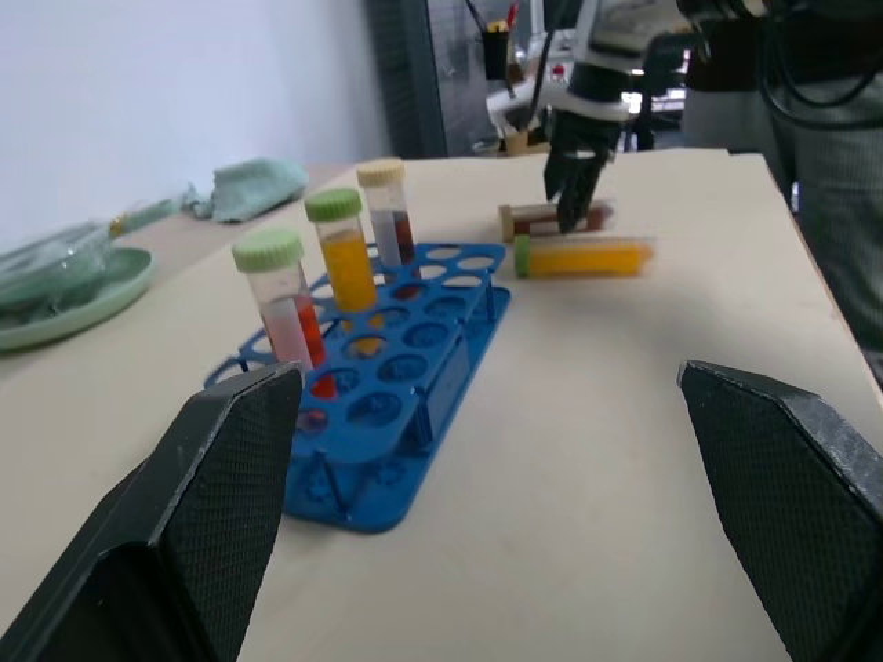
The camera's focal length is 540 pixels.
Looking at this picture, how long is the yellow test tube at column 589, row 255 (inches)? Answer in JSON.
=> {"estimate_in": 4.4}
